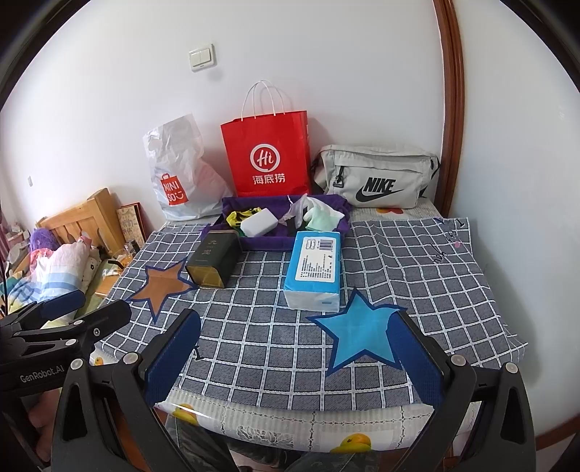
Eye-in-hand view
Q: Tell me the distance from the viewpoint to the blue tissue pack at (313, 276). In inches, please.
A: 14.3 inches
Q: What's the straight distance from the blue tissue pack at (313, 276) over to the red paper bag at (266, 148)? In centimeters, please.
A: 39.4 centimeters
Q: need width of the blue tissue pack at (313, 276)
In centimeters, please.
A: 8.8 centimeters
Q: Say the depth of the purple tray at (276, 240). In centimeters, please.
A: 48.6 centimeters
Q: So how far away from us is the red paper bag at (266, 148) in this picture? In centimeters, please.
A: 56.9 centimeters
